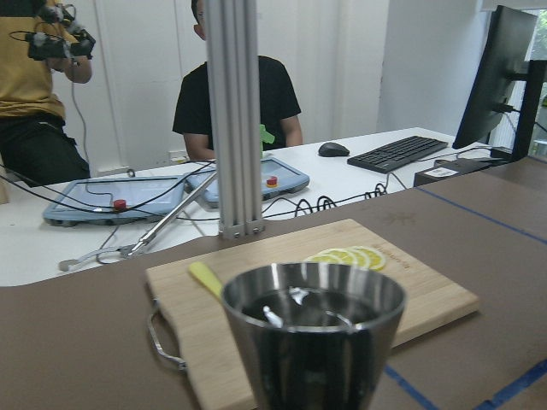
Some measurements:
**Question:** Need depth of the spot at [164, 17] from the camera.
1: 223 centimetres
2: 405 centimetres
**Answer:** 1

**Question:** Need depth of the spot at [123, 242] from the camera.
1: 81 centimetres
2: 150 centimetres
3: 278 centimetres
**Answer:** 1

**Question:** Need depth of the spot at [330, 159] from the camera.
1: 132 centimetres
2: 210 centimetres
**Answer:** 1

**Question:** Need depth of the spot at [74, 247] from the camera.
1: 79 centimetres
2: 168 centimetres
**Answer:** 1

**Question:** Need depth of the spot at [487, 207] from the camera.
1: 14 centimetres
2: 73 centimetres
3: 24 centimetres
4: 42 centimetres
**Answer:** 2

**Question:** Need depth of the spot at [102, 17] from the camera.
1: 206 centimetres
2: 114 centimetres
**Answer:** 1

